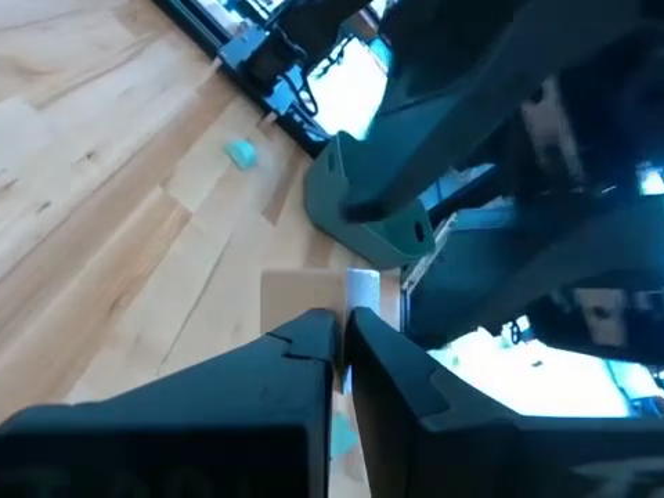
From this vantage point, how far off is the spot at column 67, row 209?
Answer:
33.3 cm.
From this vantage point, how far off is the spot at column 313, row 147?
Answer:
70.5 cm.
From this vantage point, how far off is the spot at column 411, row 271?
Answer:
72.4 cm.
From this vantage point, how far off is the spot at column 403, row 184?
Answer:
9.5 cm.
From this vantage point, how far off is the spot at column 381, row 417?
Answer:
7.2 cm.
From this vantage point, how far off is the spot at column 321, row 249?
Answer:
58.6 cm.
